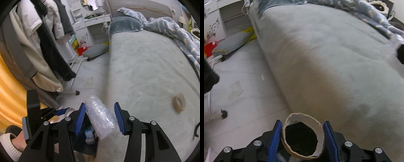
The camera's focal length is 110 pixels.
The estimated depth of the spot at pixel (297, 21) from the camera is 36.6cm.
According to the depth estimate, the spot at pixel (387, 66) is 21.6cm from the camera.
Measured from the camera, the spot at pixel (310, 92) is 26.2cm away.
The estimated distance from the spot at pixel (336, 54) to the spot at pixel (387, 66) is 14.7cm.
